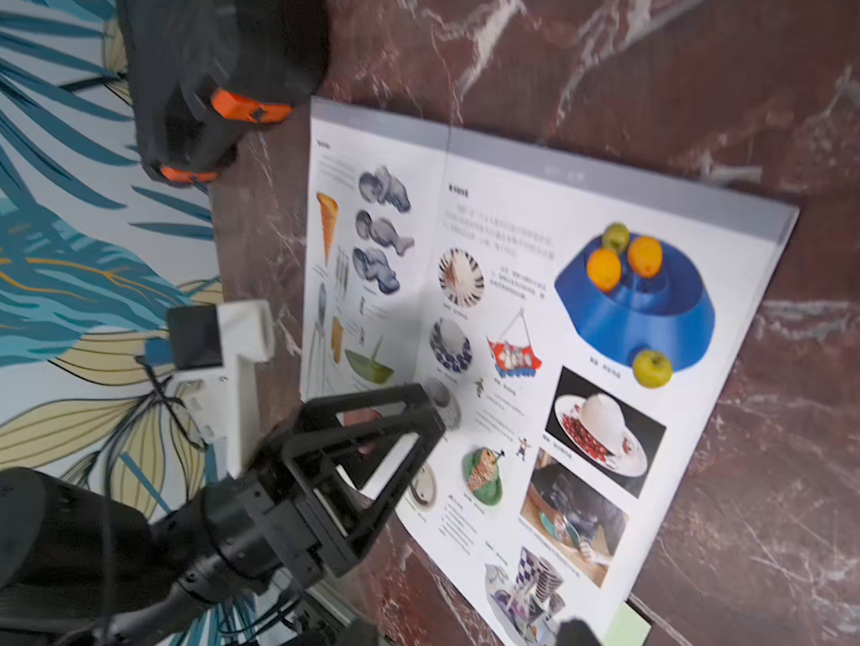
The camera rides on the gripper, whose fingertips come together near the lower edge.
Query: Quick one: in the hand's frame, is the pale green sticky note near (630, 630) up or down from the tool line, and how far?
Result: 11.7 cm down
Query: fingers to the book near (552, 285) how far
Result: 17.2 cm
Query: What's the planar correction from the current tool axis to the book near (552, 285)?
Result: 4.2 cm right, then 2.1 cm up
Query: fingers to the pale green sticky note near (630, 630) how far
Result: 16.8 cm
